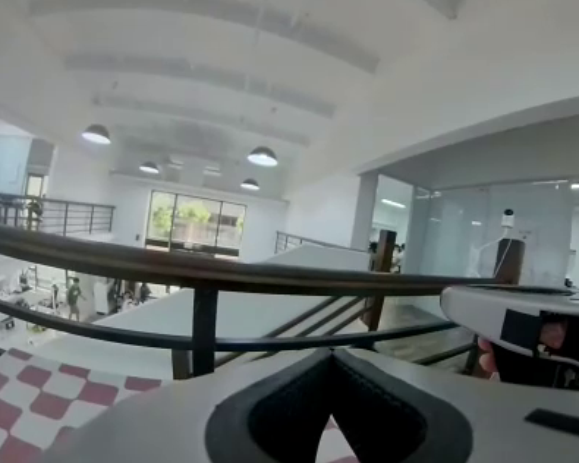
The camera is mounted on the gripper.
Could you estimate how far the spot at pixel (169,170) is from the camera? It's about 5.658 m away.
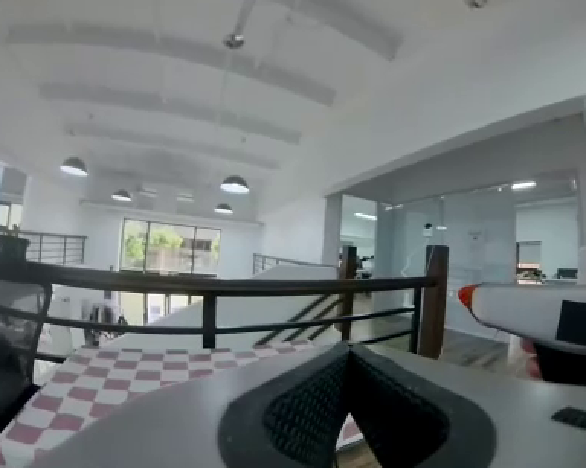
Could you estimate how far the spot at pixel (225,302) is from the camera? It's about 2.276 m away.
